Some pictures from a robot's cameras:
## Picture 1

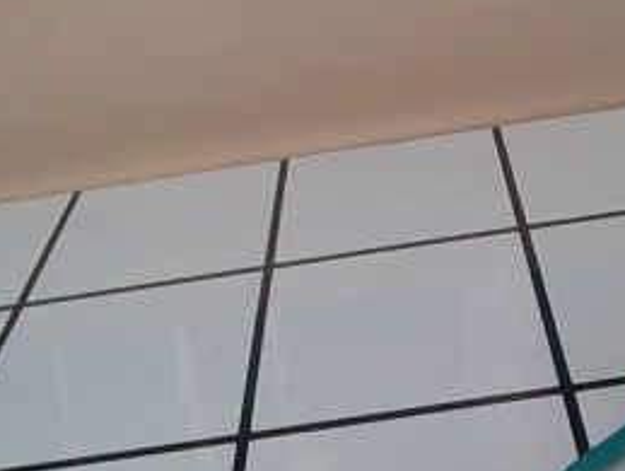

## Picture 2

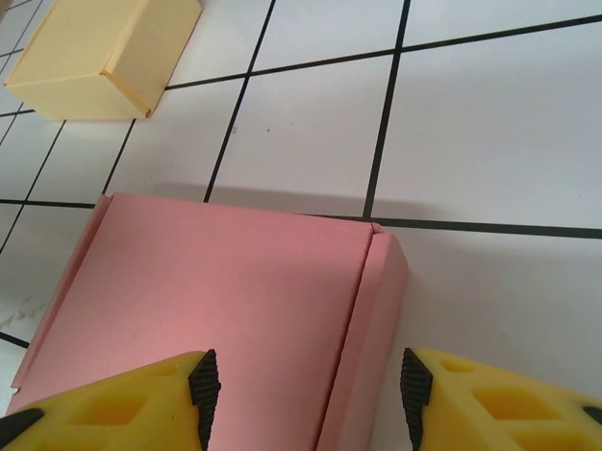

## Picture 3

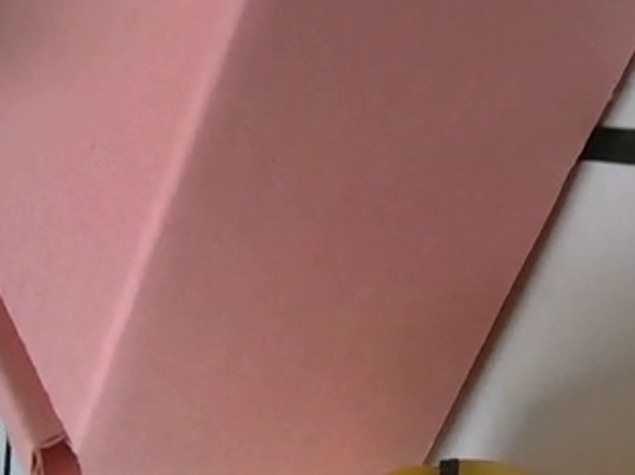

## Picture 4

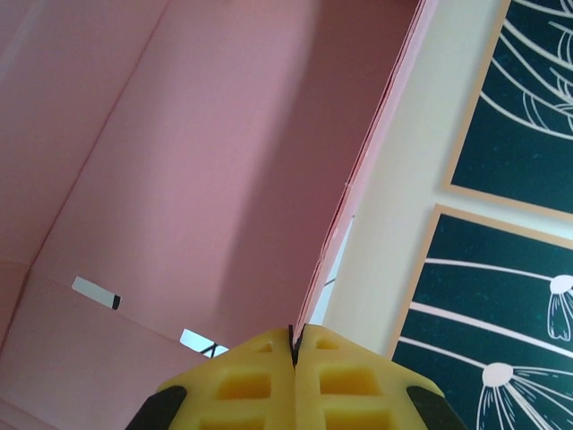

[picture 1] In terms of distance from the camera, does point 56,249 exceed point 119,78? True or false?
false
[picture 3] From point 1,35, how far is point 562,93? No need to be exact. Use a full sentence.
The distance separating point 1,35 and point 562,93 is roughly 71mm.
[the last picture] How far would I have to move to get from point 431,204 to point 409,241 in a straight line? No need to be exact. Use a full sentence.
The distance of point 431,204 from point 409,241 is about 62mm.
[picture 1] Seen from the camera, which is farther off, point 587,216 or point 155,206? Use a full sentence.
Ranking point 587,216 and point 155,206 by depth, the farther comes out as point 155,206.
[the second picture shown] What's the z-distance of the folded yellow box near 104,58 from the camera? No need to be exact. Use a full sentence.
The depth of the folded yellow box near 104,58 is 257mm.
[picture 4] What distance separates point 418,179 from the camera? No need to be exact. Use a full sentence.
Relative to the camera, point 418,179 sits at a depth of 523mm.
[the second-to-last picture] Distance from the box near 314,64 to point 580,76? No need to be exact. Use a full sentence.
distance from point 580,76 to the box near 314,64 is roughly 29mm
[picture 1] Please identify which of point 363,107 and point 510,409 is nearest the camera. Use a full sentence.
When point 363,107 and point 510,409 are compared by distance to the camera, the closer is point 510,409.
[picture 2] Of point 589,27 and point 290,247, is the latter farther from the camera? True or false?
false
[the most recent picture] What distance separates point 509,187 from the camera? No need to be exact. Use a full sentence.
Measured from the camera, point 509,187 is 475mm away.
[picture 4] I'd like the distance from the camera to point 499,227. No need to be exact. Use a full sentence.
Judging by eye, point 499,227 is 481mm from the camera.
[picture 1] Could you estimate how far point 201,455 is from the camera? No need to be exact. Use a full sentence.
The range from the camera to point 201,455 is 290mm.
